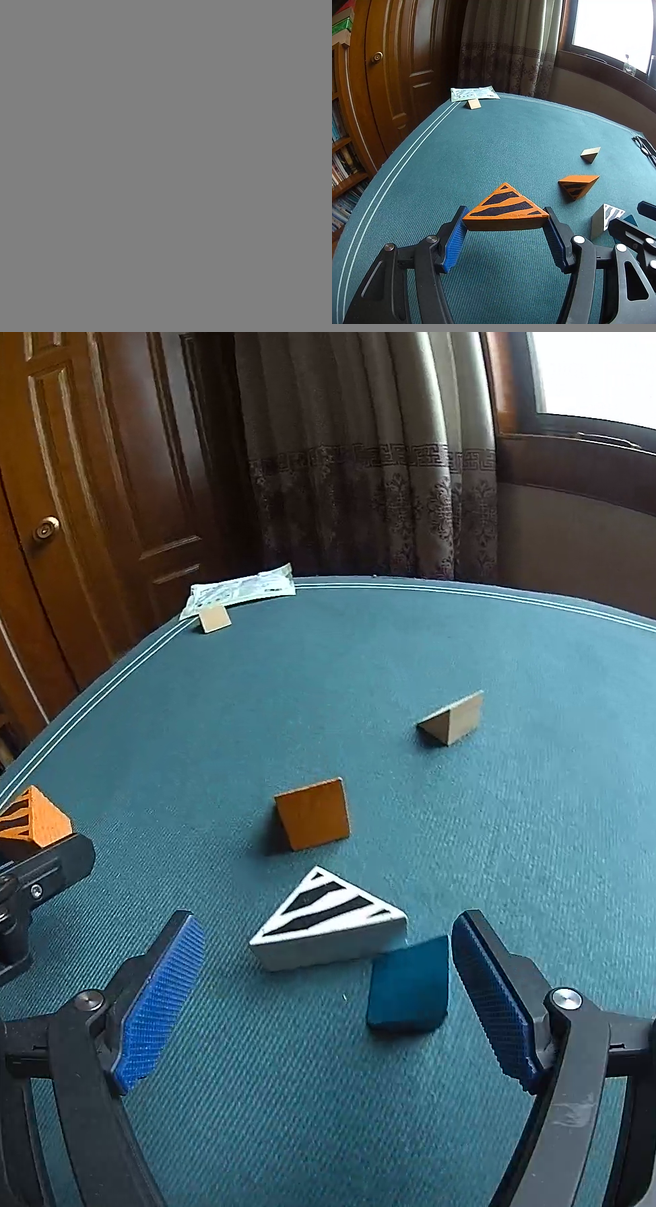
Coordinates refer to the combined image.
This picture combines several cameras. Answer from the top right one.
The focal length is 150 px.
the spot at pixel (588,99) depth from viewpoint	66.6 centimetres
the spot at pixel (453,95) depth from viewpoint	43.7 centimetres
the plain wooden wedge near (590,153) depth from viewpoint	24.3 centimetres
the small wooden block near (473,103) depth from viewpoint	37.6 centimetres
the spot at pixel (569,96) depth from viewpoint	74.2 centimetres
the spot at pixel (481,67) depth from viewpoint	82.4 centimetres
